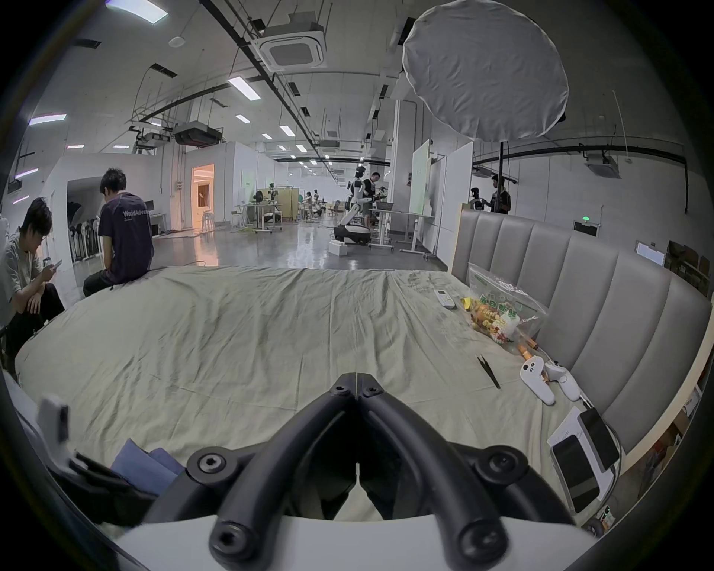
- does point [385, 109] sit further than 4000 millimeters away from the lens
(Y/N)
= Y
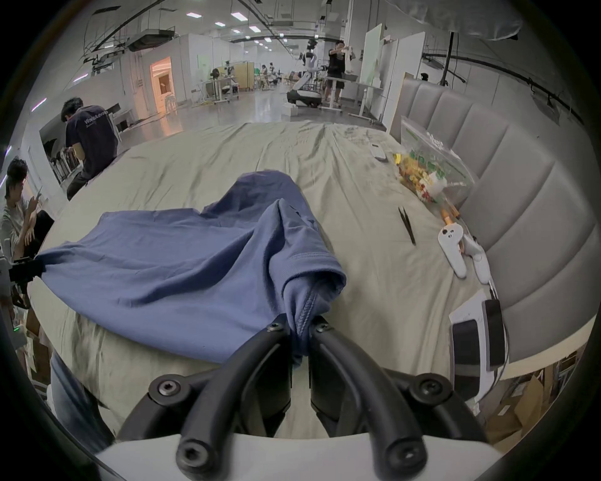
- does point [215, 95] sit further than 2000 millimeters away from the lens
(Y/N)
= Y
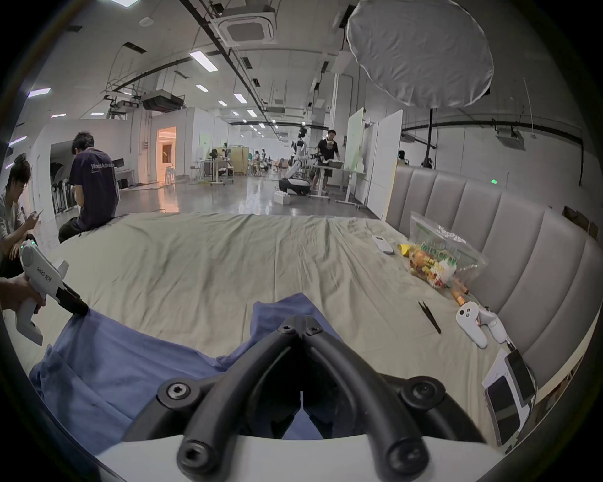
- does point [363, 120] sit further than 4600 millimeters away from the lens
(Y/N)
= N
